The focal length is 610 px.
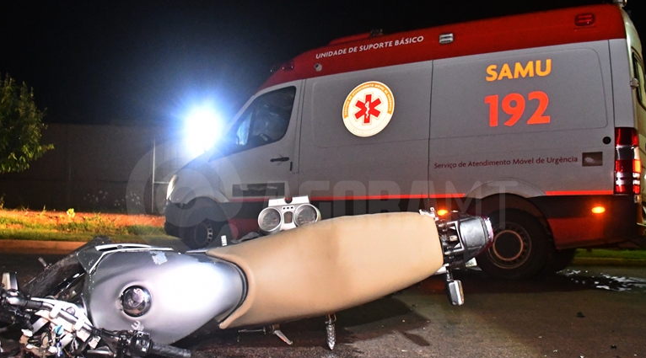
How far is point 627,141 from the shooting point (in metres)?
5.83

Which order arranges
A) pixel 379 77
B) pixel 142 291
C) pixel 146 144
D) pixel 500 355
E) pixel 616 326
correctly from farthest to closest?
1. pixel 146 144
2. pixel 379 77
3. pixel 616 326
4. pixel 500 355
5. pixel 142 291

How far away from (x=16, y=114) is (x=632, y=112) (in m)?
11.1

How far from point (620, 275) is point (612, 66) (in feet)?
11.1

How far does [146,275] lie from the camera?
10.3 ft

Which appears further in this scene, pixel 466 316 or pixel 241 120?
pixel 241 120

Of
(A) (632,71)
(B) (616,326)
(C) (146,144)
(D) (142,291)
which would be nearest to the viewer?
(D) (142,291)

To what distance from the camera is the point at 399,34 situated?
715cm

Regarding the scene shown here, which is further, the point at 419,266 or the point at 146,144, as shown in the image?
the point at 146,144

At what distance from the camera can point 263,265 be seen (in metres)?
3.32

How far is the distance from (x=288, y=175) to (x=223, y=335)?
360 cm

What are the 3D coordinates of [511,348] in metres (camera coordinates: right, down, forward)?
(1.28, 1.15, 4.12)

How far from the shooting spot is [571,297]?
20.0 ft

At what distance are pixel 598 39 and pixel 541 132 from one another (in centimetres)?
107

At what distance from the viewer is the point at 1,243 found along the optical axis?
33.2ft

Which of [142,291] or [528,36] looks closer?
[142,291]

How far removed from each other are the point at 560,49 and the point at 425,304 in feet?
9.64

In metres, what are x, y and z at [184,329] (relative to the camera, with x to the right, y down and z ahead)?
(-0.74, 0.80, 3.21)

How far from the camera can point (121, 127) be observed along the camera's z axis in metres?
17.6

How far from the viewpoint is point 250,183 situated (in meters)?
7.82

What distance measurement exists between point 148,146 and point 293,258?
1511 centimetres

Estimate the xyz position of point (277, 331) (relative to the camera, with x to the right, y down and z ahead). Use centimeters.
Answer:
(-29, 98, 387)

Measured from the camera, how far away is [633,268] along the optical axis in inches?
357
